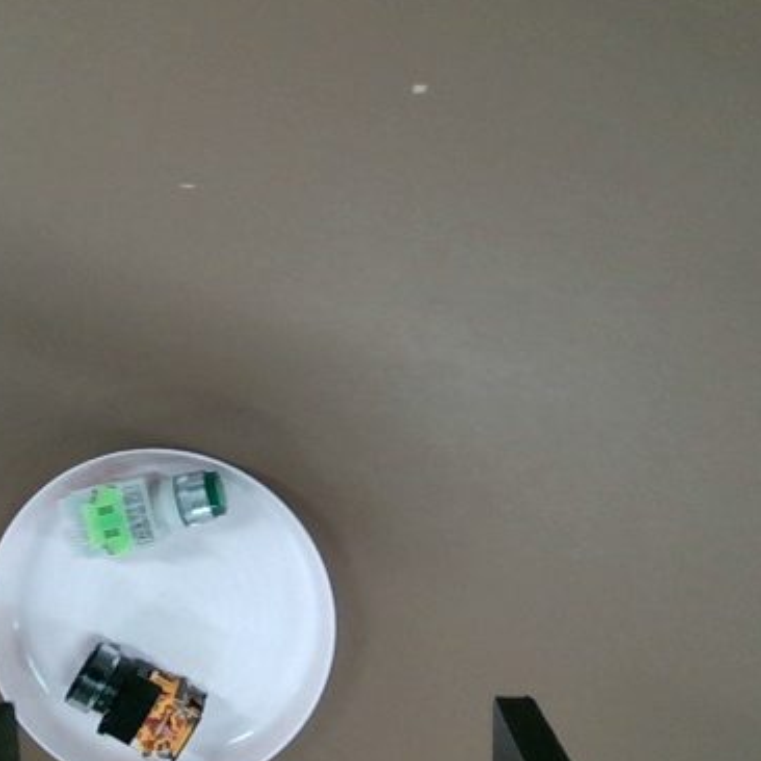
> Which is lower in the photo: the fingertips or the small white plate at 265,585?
The fingertips.
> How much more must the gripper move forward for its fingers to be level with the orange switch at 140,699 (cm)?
23.5 cm.
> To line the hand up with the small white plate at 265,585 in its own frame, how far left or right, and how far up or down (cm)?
Left: 1.0 cm, then down: 5.8 cm.
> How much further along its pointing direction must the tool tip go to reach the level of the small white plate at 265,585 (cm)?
26.1 cm.
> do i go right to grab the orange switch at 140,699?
Nope.
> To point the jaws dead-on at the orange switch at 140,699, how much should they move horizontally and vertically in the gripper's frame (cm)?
Left: 7.3 cm, then down: 11.0 cm.
